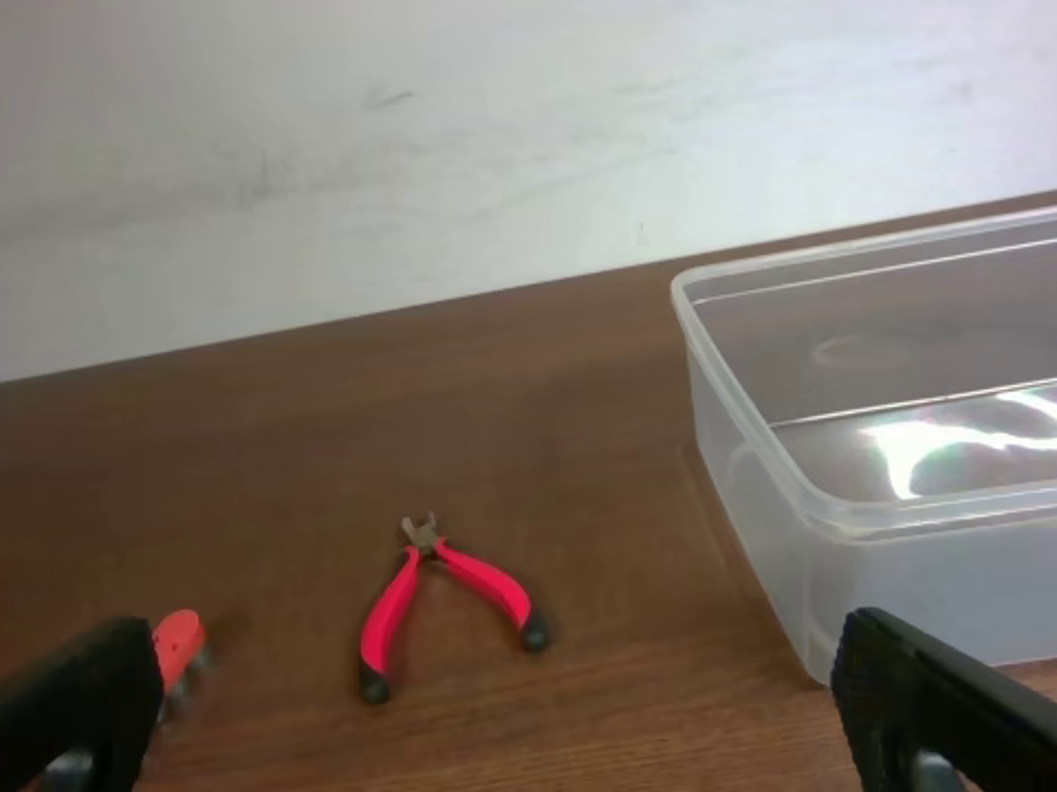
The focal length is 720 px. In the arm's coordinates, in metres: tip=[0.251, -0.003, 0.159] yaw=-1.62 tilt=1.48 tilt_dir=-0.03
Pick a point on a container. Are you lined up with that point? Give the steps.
Container: at (947, 372)
Spot straight below the gripper: below the picture
Offset right in the picture ≈ 0.221 m
Offset up in the picture ≈ 0.273 m
Picture right, in the arm's axes = (cos(yaw), sin(yaw)) = (cos(-1.62), sin(-1.62)) = (-0.049, -0.999)
Picture up, in the arm's axes = (-sin(yaw), cos(yaw)) = (0.999, -0.049)
Move = offset right × picture right + offset up × picture up = 0.221 × (-0.049, -0.999) + 0.273 × (0.999, -0.049) = (0.262, -0.234) m
Target = tip + move = (0.251, -0.003) + (0.262, -0.234) = (0.513, -0.237) m
Distance to move = √(0.262² + (-0.234)²) = 0.351 m
Lined up (within 0.02 m)? 0.351 ≥ 0.02, so no
